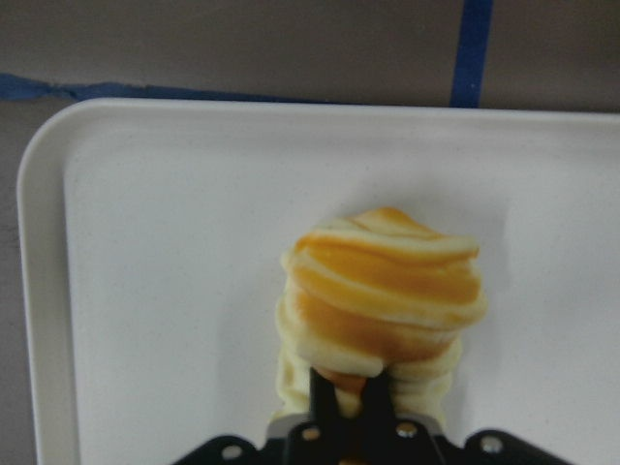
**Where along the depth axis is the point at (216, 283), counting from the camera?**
roughly 165 mm

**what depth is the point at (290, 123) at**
roughly 153 mm

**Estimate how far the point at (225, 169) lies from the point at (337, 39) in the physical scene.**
roughly 58 mm

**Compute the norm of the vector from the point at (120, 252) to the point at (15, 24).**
roughly 87 mm

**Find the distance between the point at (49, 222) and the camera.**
roughly 160 mm

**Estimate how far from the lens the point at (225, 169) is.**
roughly 157 mm

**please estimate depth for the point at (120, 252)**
roughly 164 mm

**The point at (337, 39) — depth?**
roughly 152 mm

